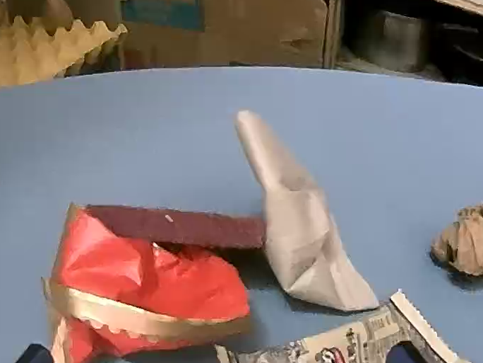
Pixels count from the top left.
Operator: Starting from the centre of the picture, which direction leads away from the red wrapper, right or left?
[a] left [b] right
Robot: b
Operator: To push the red wrapper off the farther of the photo's left and right edges, which side of it do I poke, left or right?
[a] left [b] right
Robot: a
